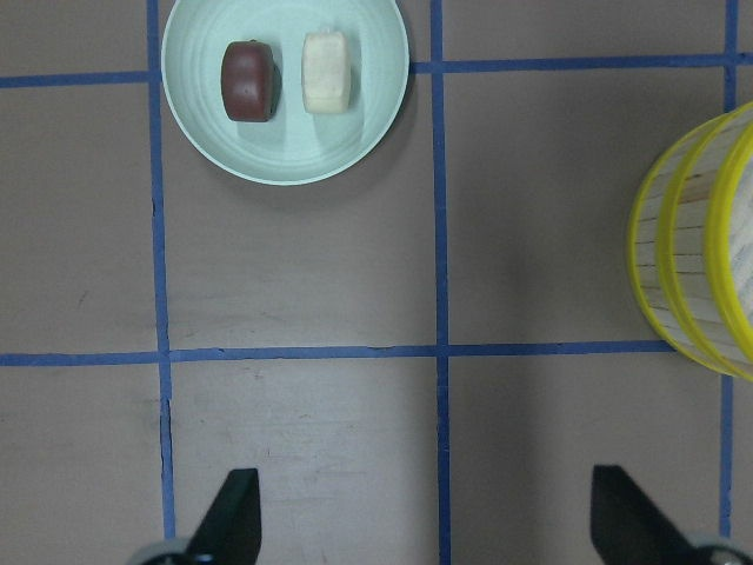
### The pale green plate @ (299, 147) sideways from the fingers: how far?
Left: 3.2 in.

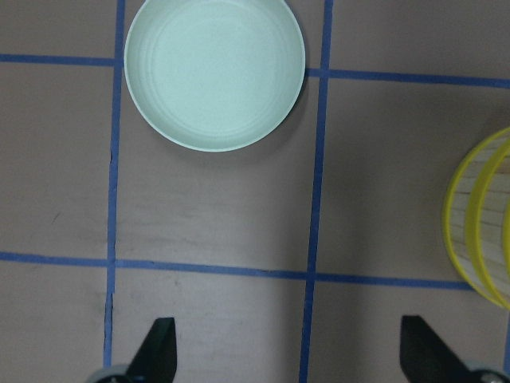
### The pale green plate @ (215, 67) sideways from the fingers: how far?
Left: 2.4 in.

